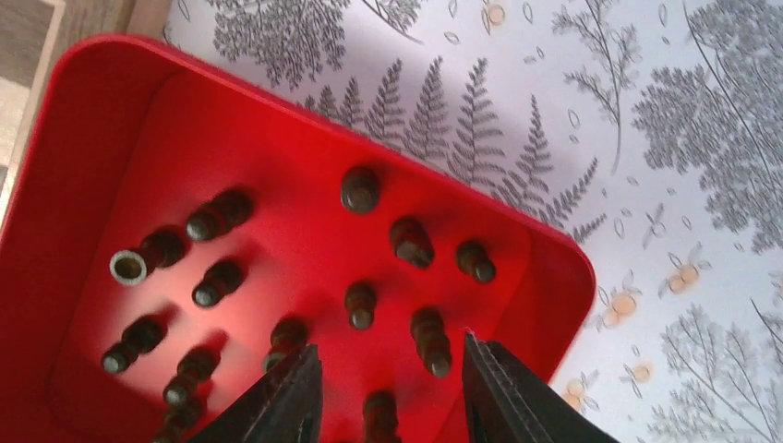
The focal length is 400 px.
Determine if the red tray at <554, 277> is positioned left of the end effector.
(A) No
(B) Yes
A
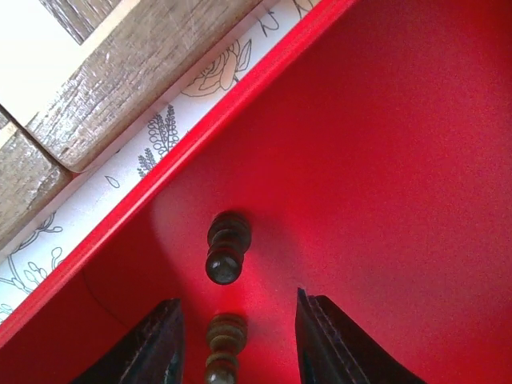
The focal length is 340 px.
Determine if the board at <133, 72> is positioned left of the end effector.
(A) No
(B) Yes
B
